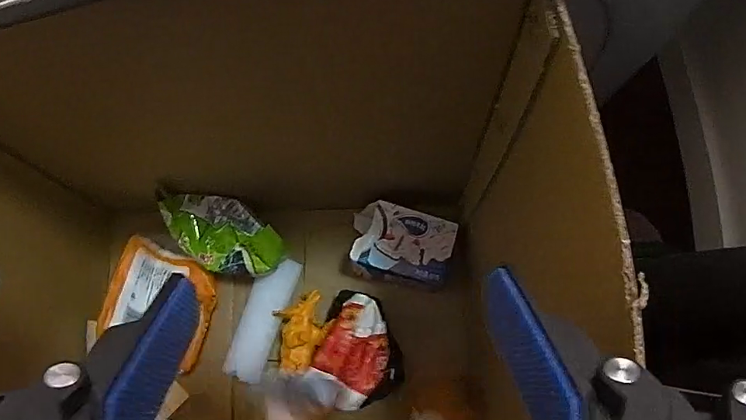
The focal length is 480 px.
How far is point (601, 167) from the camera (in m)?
0.127
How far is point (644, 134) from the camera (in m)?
0.395
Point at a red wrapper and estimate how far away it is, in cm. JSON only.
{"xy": [357, 345], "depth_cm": 33.7}
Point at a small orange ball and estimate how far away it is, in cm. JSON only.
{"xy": [443, 409], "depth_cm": 34.2}
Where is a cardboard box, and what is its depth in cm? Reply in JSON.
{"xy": [539, 163], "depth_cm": 18.7}
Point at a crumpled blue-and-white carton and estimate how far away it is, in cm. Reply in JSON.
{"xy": [402, 241], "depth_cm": 37.3}
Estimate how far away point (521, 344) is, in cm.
9.2
